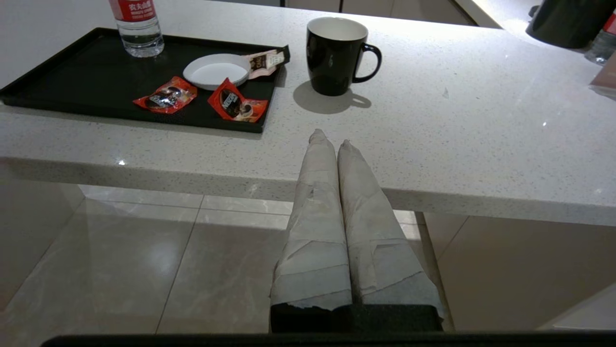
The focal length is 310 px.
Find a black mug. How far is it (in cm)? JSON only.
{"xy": [337, 54], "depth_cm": 42.7}
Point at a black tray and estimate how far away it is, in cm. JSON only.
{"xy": [91, 82], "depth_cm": 45.2}
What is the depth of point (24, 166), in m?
0.348
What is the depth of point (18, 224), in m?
1.021
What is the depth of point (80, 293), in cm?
104.6
